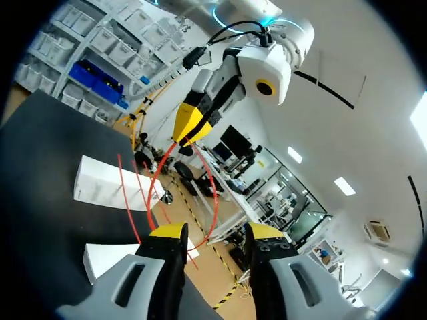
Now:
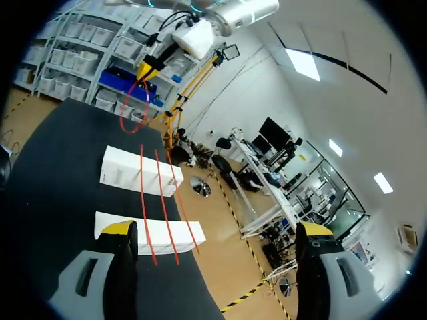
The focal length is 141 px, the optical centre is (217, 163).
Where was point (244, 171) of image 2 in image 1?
[204, 178]
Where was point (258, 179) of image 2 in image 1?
[219, 186]
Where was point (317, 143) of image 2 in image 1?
[276, 150]
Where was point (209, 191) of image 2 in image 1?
[171, 198]
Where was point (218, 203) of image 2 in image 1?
[181, 210]
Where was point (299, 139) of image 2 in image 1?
[259, 147]
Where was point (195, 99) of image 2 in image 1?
[159, 103]
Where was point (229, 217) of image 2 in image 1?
[193, 224]
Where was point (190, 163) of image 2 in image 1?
[151, 169]
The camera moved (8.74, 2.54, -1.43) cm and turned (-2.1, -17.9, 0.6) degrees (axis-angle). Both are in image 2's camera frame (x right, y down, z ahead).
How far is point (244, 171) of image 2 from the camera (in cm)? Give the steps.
Same point in image 1: (204, 178)
Lens distortion: small
Corrected for the turn = (204, 178) rotated by (2.1, 17.9, -0.6) degrees = (249, 173)
Shift in x = 249 - 244 = 5 px, too small to triangulate
Depth ~ 327.2 cm
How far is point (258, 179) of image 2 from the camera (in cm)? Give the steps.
Same point in image 1: (219, 186)
Lens distortion: small
Corrected for the turn = (219, 186) rotated by (2.1, 17.9, -0.6) degrees = (265, 182)
Shift in x = 265 - 258 = 7 px, too small to triangulate
Depth ~ 330.6 cm
